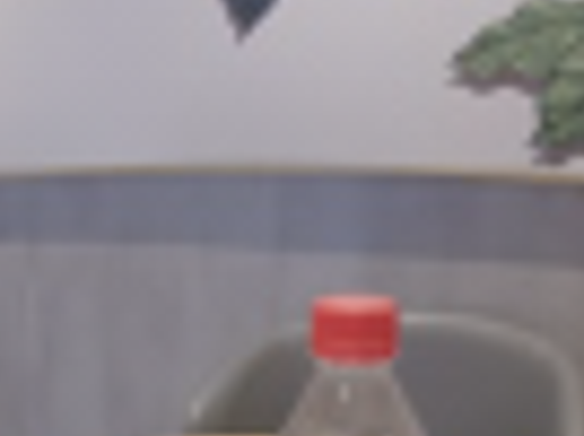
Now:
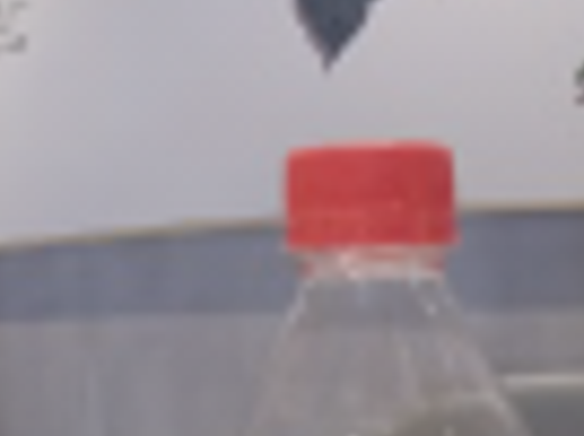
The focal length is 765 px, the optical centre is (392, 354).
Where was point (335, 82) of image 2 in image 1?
[245, 54]
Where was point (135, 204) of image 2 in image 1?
[74, 147]
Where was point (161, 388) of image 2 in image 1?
[89, 305]
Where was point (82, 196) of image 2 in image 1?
[30, 137]
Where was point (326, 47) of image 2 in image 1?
[240, 23]
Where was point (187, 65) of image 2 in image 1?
[124, 30]
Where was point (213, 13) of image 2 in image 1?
out of view
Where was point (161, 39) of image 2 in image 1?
[104, 5]
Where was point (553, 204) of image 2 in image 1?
[422, 171]
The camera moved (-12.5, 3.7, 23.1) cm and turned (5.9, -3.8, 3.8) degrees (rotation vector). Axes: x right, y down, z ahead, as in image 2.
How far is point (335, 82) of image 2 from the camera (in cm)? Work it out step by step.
Same point in image 1: (245, 54)
Lens distortion: too large to triangulate
Depth by eye ≈ 122.1 cm
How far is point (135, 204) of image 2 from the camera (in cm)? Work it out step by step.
Same point in image 1: (74, 147)
Lens distortion: too large to triangulate
Depth by eye ≈ 135.8 cm
